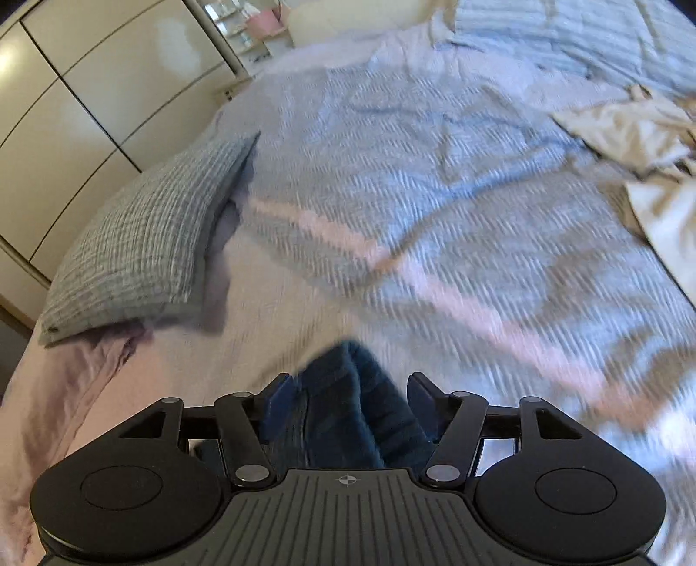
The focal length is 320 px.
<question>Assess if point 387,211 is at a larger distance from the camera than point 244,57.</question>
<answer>no</answer>
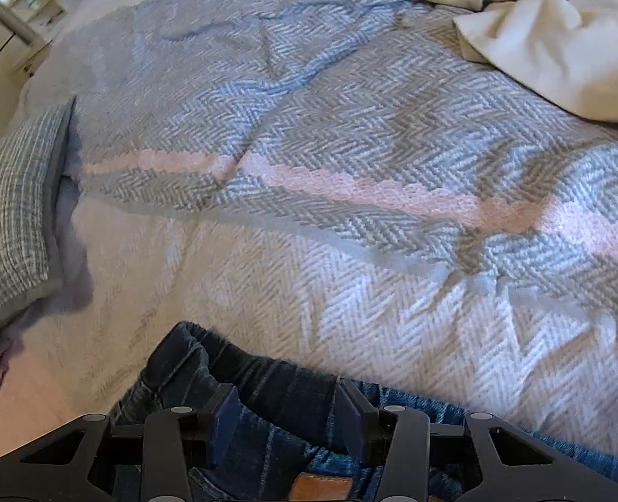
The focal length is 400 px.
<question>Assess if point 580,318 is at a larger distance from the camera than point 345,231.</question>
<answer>no</answer>
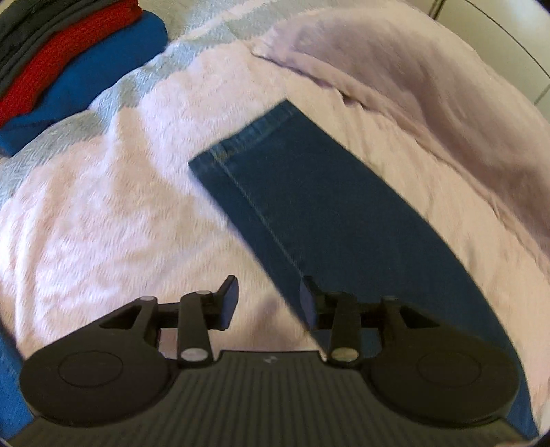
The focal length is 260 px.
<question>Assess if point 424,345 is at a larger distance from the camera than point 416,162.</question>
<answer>no</answer>
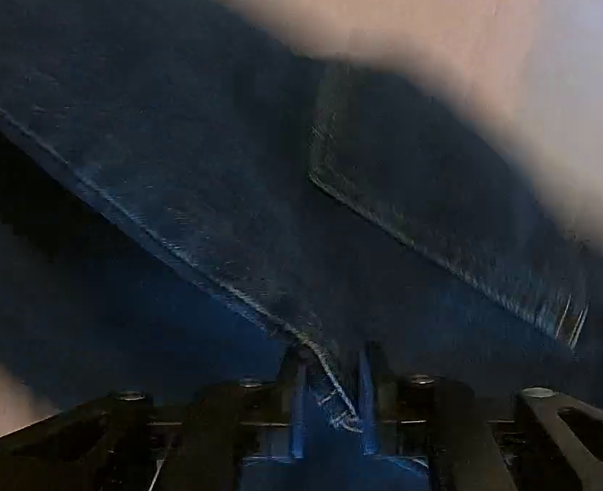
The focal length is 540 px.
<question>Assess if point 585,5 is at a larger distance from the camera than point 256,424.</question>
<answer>yes</answer>
